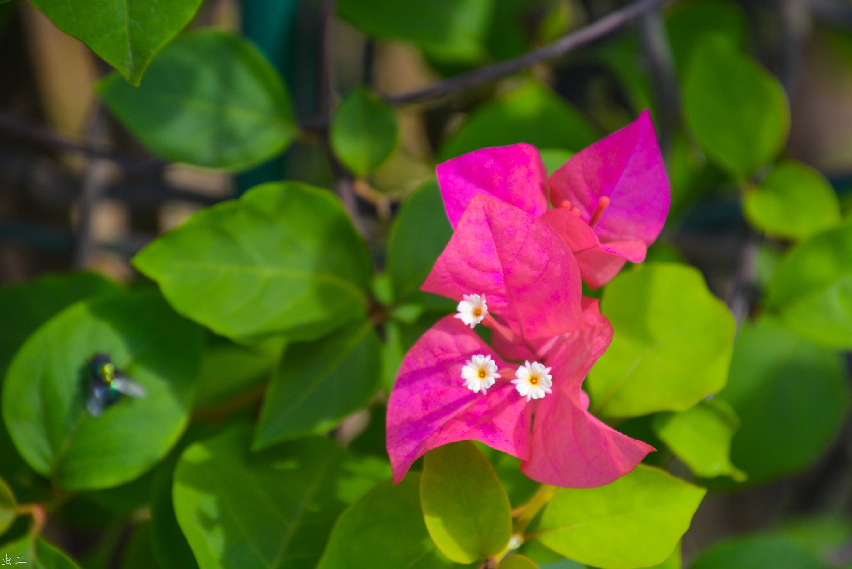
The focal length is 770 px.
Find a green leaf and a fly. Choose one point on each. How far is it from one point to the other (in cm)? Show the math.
Green leaf: pixel (264, 265), depth ≈ 17.8 cm
Fly: pixel (108, 385), depth ≈ 17.9 cm
Difference in the image plane ≈ 4.6 cm
Depth difference = 17.9 − 17.8 = 0.1 cm
Distance = √(difference in the image plane² + depth difference²) = √(4.6² + 0.1²) = 4.6 cm
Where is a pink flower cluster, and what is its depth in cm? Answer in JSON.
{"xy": [531, 305], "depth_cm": 15.1}
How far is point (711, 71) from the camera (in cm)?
22.2
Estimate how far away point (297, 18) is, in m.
0.253
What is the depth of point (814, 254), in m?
0.201
